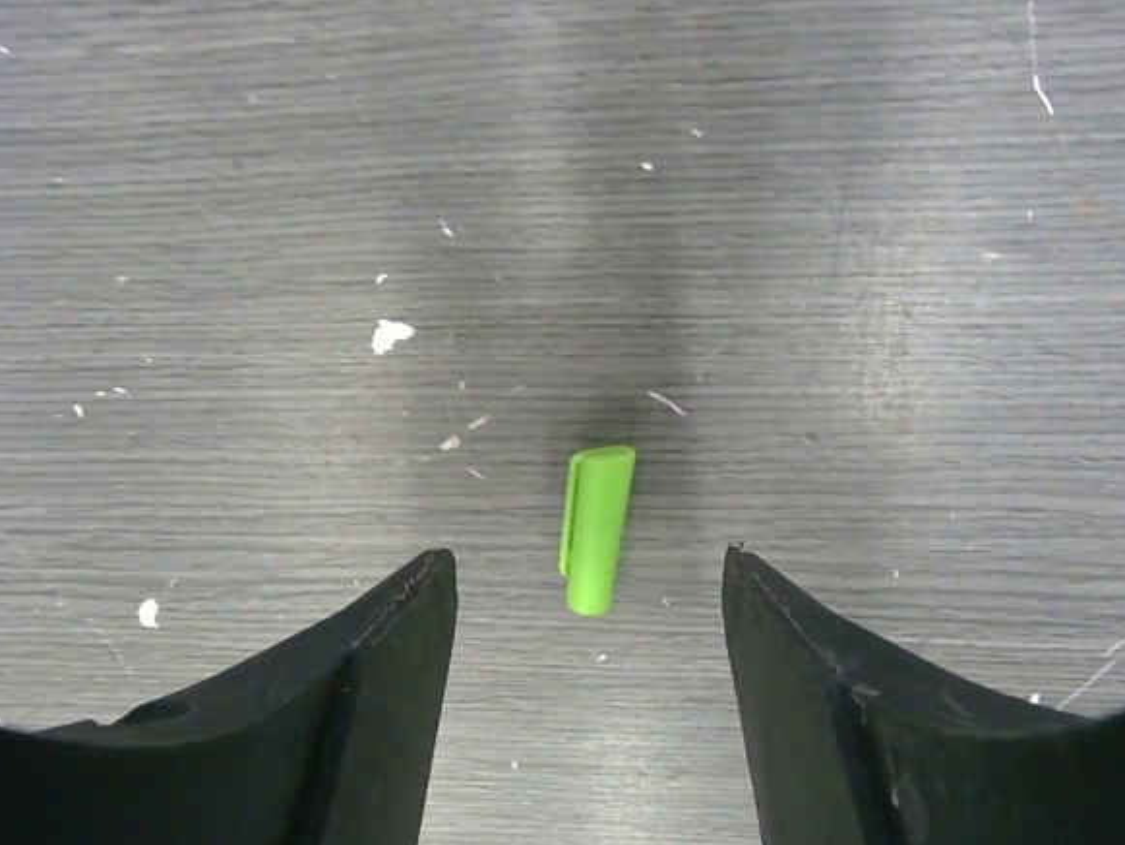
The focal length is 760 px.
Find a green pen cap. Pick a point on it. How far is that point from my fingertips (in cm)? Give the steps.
Where the fingertips would meet: at (582, 563), depth ≈ 14.9 cm
Green pen cap: at (601, 471), depth ≈ 17.1 cm
Forward = object depth - fingertip depth = 17.1 - 14.9 = 2.2 cm
Right of the fingertips ≈ 0.4 cm
Down from the fingertips ≈ -1.8 cm
Distance = sqrt(forward^2 + right^2 + down^2) = sqrt(2.2^2 + 0.4^2 + (-1.8)^2) = 2.9 cm
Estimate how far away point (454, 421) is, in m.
0.179
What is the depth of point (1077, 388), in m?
0.165
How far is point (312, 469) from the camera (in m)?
0.186
